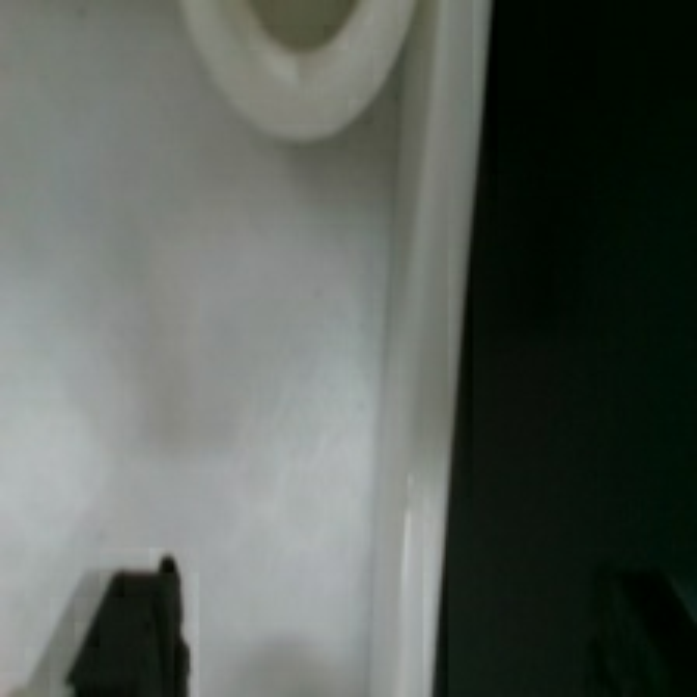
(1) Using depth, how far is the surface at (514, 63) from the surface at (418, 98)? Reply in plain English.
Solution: About 0.8 in apart.
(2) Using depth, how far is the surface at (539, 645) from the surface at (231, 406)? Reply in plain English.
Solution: About 3.3 in apart.
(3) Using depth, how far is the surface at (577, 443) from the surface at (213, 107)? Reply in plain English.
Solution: About 3.5 in apart.
